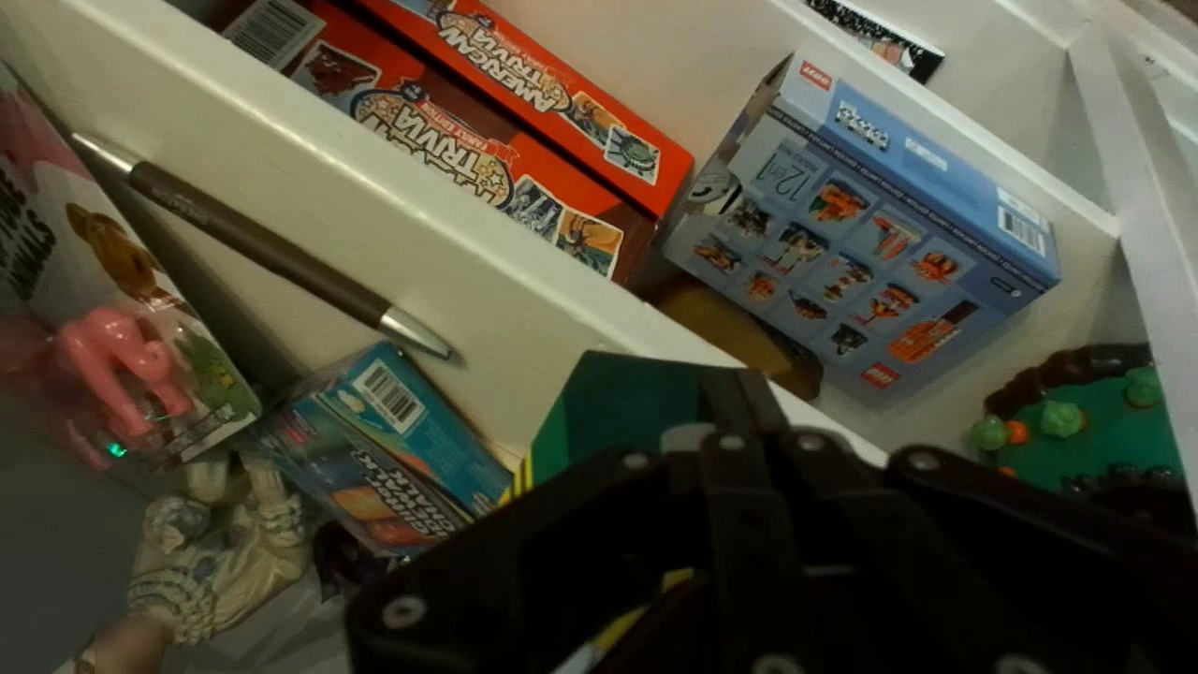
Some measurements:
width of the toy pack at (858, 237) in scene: 194 mm
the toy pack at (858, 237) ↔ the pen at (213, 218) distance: 324 mm
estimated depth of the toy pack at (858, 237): 396 mm
